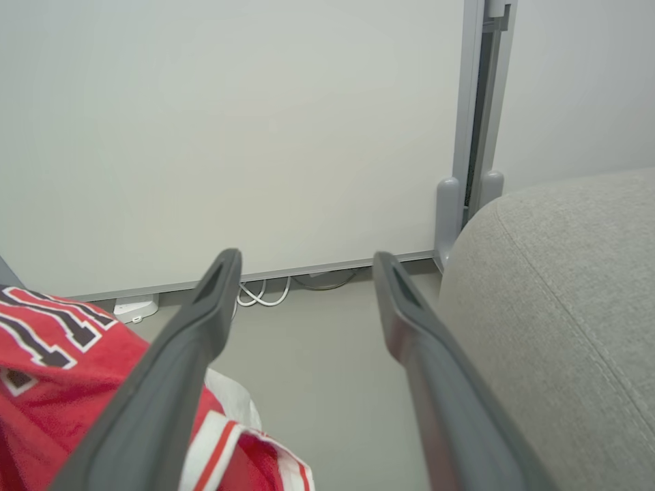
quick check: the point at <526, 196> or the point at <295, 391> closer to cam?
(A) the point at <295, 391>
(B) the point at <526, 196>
B
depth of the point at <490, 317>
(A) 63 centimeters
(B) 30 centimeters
B
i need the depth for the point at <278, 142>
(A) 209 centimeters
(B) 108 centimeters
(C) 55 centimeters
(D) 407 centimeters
C
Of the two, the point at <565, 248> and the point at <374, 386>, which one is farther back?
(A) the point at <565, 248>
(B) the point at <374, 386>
B
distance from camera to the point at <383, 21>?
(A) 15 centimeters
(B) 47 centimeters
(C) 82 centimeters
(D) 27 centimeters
B
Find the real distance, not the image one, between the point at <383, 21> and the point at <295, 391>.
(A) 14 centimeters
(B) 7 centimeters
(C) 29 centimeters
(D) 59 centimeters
D
